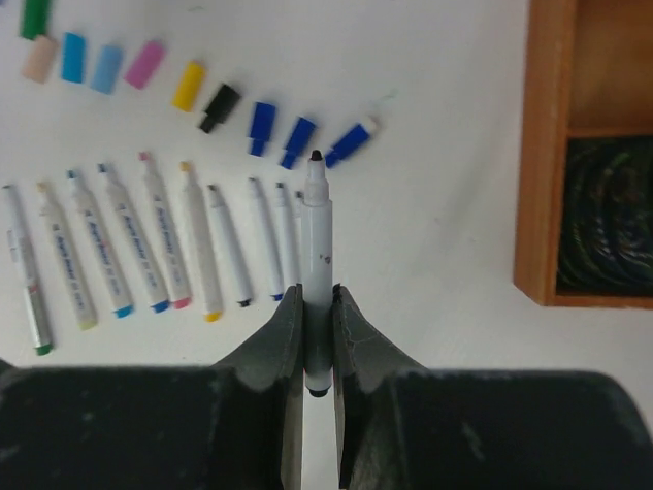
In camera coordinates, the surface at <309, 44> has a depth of 25.2 centimeters.
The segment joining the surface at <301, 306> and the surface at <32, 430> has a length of 9.0 centimeters.
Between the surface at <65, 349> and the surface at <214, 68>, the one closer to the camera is the surface at <214, 68>.
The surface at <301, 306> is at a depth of 12.0 centimeters.
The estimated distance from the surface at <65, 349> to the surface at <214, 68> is 24.2 centimeters.
